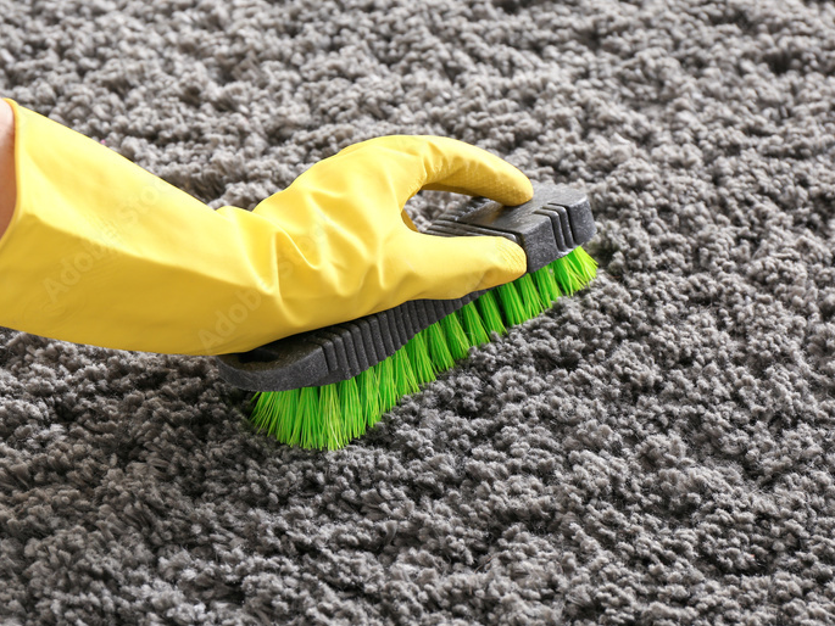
Estimate the camera's range to the brush grip. Answer in cm. A rough figure will do. Just the number.
Answer:
59
Distance of the spot at pixel 583,508 from camera < 110 centimetres? Return a boolean.
Answer:
True
How much is the distance from the spot at pixel 651,233 to the yellow rubber glove at 217,258, in cm? A rough figure will do. Just the number.
Answer:
23
How far away does the yellow rubber glove sit from the point where this was shot, in cm? A rough figure will do. Just the number.
Answer:
53
From the camera, how far is the scrub brush, in cm? A rough figure will do. Just the number.
Answer:
59
Find the depth of the spot at pixel 827,39. Answer in cm. A rough figure will do. Just the number.
Answer:
71
